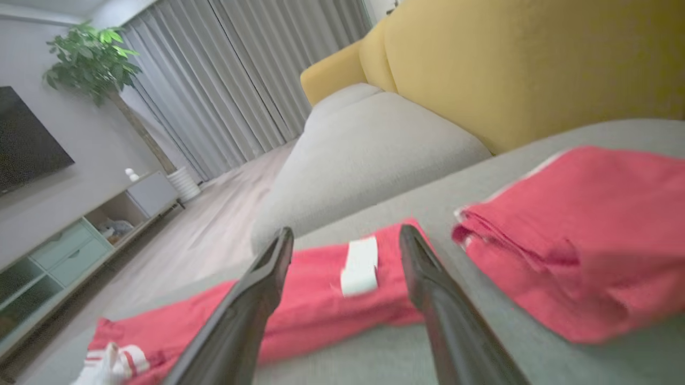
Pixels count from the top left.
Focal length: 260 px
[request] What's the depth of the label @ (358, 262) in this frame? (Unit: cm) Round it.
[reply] approximately 21cm
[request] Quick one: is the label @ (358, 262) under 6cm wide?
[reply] yes
